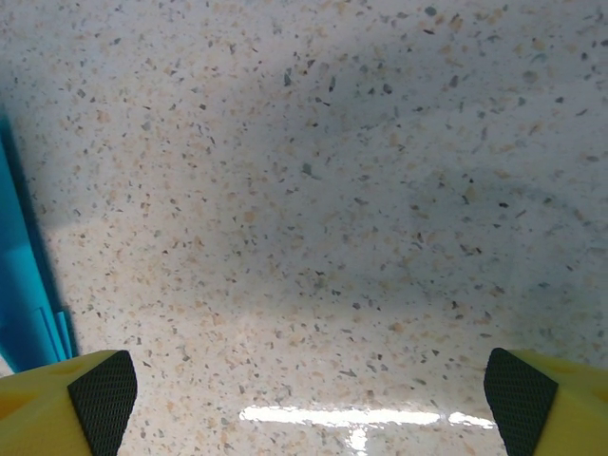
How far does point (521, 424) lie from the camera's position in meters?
0.079

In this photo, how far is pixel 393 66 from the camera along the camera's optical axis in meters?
0.113

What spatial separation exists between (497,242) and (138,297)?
5.30 inches

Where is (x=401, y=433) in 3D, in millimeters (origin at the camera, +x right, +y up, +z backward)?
(30, -64, -116)

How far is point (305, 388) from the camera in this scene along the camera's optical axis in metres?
0.127

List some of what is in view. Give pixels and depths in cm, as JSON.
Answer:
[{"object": "paper plane", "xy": [19, 285], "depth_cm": 17.0}]

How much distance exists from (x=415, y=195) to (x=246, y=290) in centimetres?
6.7

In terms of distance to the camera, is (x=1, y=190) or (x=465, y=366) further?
(x=1, y=190)

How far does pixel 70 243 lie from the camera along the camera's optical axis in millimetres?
166

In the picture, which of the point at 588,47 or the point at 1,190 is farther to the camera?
the point at 1,190

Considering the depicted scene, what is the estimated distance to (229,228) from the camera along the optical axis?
5.34 inches

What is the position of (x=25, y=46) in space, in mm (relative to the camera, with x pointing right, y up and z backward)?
(-131, 87, -172)

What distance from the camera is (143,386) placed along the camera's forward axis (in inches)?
6.06

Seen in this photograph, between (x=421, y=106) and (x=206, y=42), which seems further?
(x=206, y=42)

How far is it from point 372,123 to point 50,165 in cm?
14.8

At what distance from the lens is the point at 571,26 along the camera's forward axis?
96 mm

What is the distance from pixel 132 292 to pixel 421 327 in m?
0.115

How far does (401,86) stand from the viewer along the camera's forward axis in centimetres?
11.2
